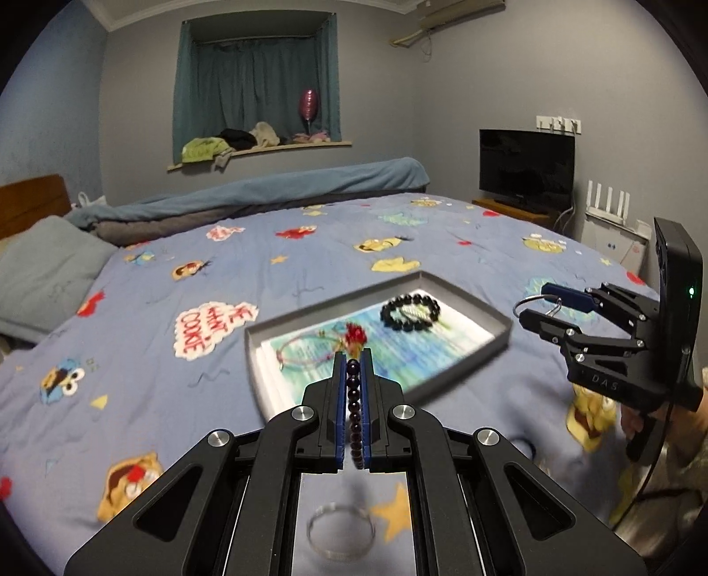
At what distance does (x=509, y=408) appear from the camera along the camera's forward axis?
22.5 cm

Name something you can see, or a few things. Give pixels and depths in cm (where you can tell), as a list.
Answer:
- grey tray (482, 306): 34.3 cm
- black bead bracelet (410, 313)
- dark purple bead bracelet (354, 412)
- silver ring (341, 530)
- wire bangle (529, 303)
- red charm (355, 334): 35.4 cm

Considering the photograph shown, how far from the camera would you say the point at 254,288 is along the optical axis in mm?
503

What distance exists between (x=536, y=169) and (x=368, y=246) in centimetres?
131.1

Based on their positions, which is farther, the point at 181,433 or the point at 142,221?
the point at 142,221

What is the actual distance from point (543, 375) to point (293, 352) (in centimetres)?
31.0

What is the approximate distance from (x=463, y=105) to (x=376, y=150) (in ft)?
3.121

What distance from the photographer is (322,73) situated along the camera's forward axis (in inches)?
77.73

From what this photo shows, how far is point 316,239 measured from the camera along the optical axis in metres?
0.743

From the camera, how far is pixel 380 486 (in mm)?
180

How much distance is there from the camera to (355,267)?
554 millimetres

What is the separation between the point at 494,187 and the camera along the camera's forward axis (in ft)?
5.087

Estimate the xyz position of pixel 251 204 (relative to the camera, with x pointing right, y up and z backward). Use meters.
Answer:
(-0.446, 0.383, -1.081)

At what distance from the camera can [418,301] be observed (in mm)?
414

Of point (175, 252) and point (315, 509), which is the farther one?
point (175, 252)

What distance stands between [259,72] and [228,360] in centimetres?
303.9

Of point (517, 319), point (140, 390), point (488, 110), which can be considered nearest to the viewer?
point (140, 390)

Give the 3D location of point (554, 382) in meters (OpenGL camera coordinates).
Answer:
(0.228, -0.102, -0.235)
